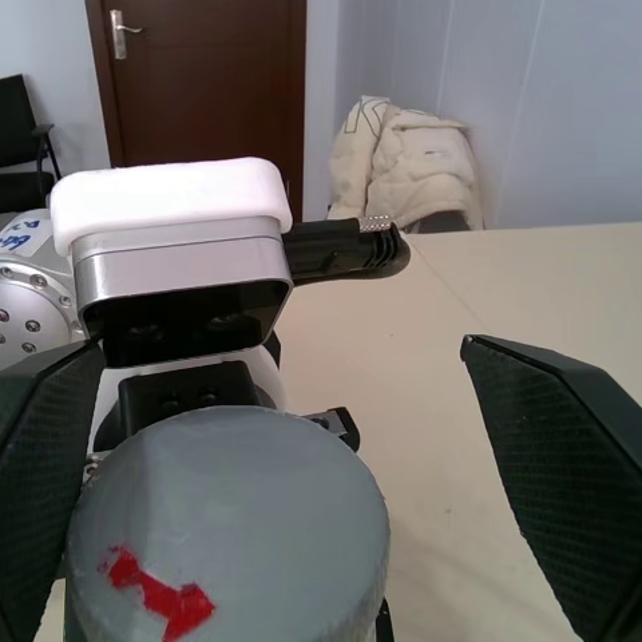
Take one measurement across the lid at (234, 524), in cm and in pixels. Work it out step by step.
Actual span ~ 4.7 cm
Opposite edges: (71, 524), (388, 524)
Span in pixels = 388 - 71 = 317 px
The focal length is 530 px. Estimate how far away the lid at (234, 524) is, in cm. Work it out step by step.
Depth = focal length * actual span / span in pixels = 530 * 4.7 / 317 = 7.9 cm
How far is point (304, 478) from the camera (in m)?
0.08
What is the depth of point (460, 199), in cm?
107.1
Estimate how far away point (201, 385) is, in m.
0.12
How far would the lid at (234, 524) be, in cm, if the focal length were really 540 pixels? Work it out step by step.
Depth = focal length * actual span / span in pixels = 540 * 4.7 / 317 = 8.0 cm
